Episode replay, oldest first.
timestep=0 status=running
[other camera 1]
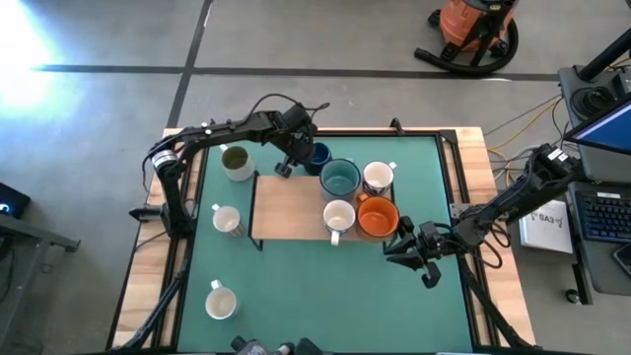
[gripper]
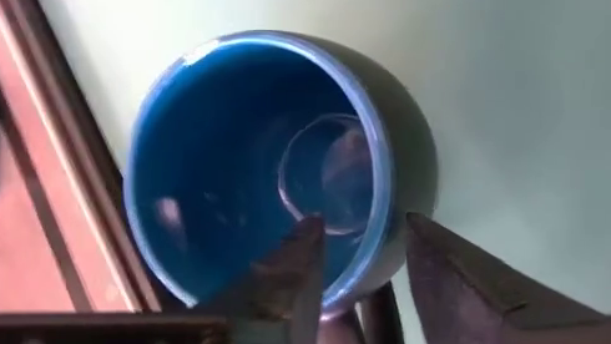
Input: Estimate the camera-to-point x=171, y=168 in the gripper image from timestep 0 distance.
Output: roughly 14.6 centimeters
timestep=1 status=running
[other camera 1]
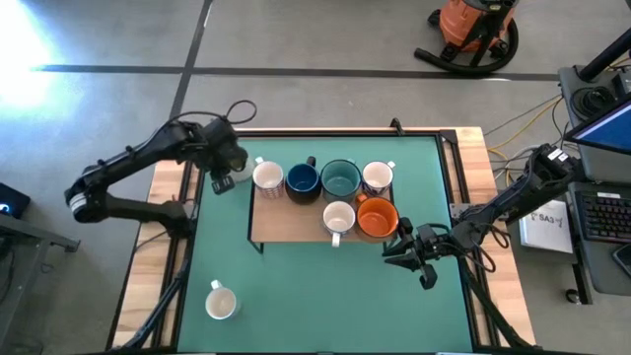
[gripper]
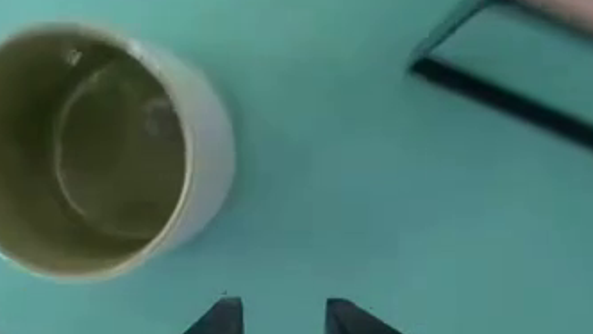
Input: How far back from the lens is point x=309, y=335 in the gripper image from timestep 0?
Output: roughly 7.7 centimeters
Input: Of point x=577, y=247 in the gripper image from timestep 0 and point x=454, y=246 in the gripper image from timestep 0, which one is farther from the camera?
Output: point x=577, y=247 in the gripper image from timestep 0
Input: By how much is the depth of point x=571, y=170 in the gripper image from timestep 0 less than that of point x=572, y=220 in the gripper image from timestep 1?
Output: 10.6 centimeters
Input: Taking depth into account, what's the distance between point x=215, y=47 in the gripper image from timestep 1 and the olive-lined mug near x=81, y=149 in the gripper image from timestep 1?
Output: roughly 8.2 centimeters
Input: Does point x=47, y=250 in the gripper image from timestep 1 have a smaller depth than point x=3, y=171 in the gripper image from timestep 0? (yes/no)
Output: yes
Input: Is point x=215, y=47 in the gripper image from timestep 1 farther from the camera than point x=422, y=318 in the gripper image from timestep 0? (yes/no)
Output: yes
